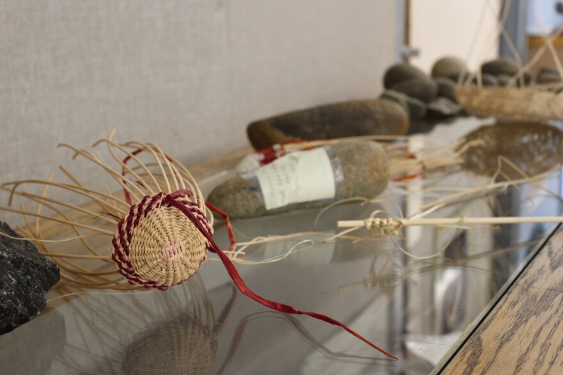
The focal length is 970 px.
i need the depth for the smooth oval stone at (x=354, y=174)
Roughly 896 mm from the viewpoint.
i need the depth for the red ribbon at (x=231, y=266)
Roughly 676 mm from the viewpoint.
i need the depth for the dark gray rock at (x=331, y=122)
Roughly 1139 mm from the viewpoint.
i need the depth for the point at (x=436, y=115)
Roughly 1403 mm from the viewpoint.
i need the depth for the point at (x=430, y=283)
Roughly 745 mm from the viewpoint.
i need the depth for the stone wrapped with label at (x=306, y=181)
Roughly 882 mm from the viewpoint.
